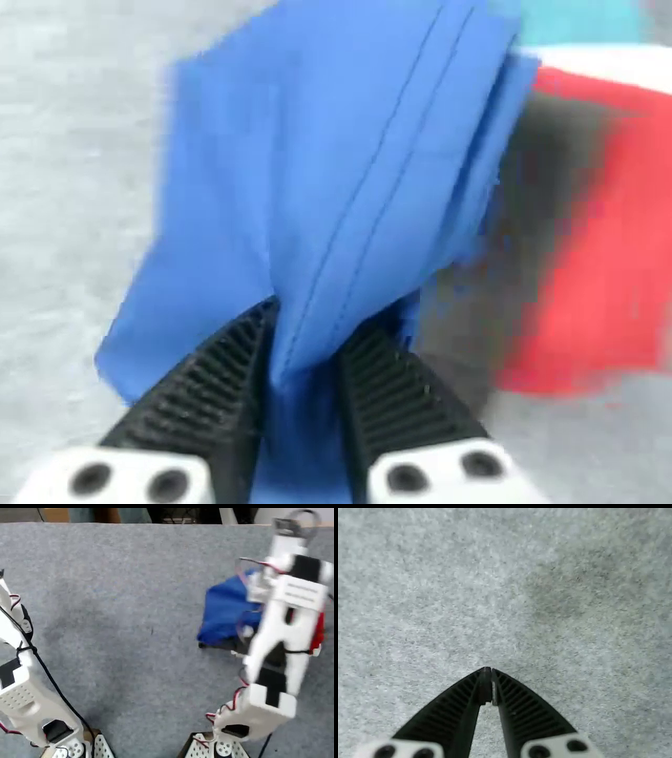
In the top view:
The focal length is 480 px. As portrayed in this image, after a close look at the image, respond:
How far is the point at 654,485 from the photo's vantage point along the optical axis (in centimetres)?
28.3

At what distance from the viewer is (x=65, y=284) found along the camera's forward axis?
0.852 ft

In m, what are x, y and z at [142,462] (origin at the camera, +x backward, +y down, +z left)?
(-0.075, 0.034, 0.029)

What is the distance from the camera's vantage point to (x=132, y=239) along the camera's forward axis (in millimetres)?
255

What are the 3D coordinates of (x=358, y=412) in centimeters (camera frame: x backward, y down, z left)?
(-9.4, 3.2, -0.5)

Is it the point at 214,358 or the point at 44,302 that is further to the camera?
the point at 44,302

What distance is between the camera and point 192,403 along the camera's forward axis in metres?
0.091

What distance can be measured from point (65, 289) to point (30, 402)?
0.072 m

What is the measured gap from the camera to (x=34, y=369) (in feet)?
0.881

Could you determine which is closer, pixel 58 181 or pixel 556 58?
pixel 556 58

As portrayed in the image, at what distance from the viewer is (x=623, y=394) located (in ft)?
0.891

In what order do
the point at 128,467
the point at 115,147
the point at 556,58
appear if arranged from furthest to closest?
the point at 115,147 > the point at 556,58 > the point at 128,467

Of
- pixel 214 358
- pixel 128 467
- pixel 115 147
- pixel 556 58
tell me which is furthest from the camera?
pixel 115 147

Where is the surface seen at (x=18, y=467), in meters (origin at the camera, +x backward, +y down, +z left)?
(-0.279, 0.130, 0.183)

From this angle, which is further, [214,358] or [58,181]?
[58,181]

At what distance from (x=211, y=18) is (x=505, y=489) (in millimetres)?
236

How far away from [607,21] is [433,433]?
215 millimetres

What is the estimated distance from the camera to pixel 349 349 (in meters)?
0.113

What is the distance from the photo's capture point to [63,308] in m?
0.262

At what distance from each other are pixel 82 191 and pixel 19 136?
41mm

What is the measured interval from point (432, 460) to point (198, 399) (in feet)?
0.149

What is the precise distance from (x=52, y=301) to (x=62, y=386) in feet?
0.163

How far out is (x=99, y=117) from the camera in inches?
9.60
